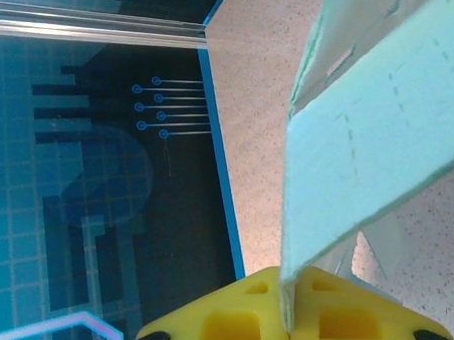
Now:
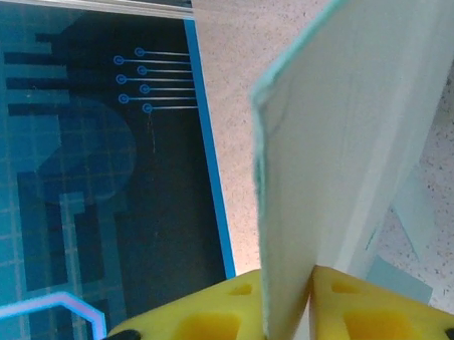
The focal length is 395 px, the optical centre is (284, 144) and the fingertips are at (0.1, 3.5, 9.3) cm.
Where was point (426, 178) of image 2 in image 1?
[426, 202]
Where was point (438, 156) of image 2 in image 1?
[437, 183]
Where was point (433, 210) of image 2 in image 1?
[434, 232]
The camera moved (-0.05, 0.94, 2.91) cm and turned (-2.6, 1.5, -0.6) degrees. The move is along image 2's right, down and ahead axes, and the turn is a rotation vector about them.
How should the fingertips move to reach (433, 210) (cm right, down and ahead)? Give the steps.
Same point in image 1: (434, 232)
Lens distortion: small
Corrected for the turn = (434, 232) rotated by (2.6, -1.5, 0.6) degrees = (420, 214)
Parallax in x = 420 - 433 = -13 px
Pixels from centre = 420 - 284 = 136 px
Depth = (focal length * move right - pixels from centre * move ahead) / parallax = (395 * (-0.05) - 136 * 2.91) / (-13) = (-19.75 - 395.76) / (-13) = -415.51 / (-13) = 32.0 cm
Right of the camera = (x - centre x) * depth / focal length = (433 - 284) * 32.0 / 395 = 12.1 cm
Down from the camera = (y - centre y) * depth / focal length = (210 - 144) * 32.0 / 395 = 5.3 cm
From the fingertips = (right, down, depth) - fingertips = (12.1, 5.3, 32.0) - (0.1, 3.5, 9.3) = (12.0, 1.8, 22.7) cm
Between the fingers? no
